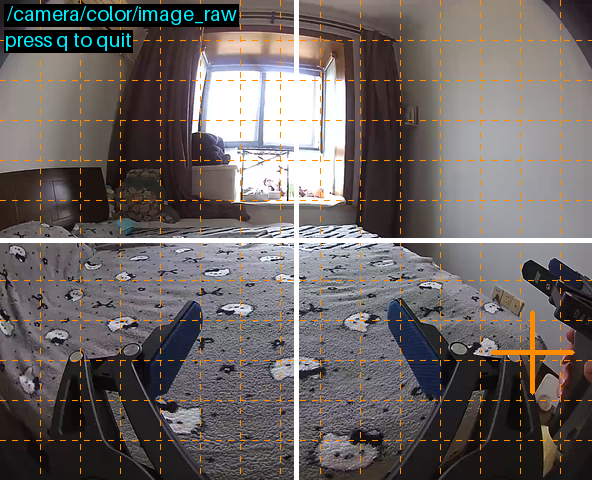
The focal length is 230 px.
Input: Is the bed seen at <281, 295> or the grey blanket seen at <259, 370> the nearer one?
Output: The grey blanket
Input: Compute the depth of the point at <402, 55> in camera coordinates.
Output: Roughly 5.1 ft
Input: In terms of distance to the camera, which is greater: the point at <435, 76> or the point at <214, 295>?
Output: The point at <435, 76>
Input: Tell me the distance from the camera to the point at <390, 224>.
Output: Roughly 6.2 ft
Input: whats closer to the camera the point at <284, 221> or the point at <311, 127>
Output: The point at <284, 221>
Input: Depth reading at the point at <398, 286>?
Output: Roughly 2.2 ft
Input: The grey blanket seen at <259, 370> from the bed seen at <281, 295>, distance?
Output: Roughly 0.9 ft
